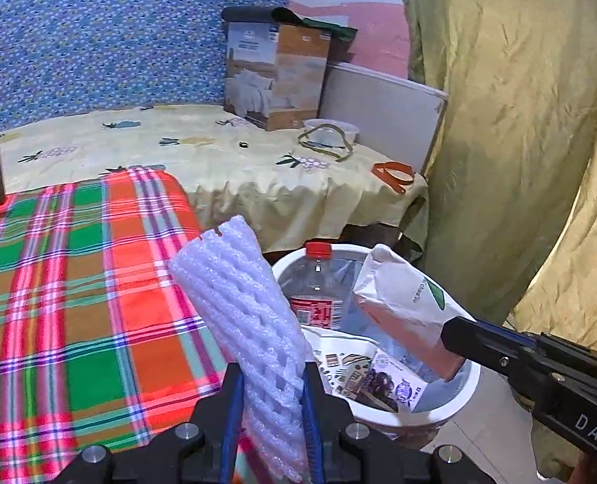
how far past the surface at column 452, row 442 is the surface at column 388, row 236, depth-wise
Roughly 18.0 in farther from the camera.

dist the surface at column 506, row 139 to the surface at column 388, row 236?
Roughly 22.6 in.

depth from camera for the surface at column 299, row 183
30.5 in.

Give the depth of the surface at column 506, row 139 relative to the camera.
About 30.9 in.

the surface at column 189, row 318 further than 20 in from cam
no

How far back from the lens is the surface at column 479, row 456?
It's about 25.2 in away.

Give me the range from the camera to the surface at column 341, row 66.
Roughly 51.6 in from the viewpoint.

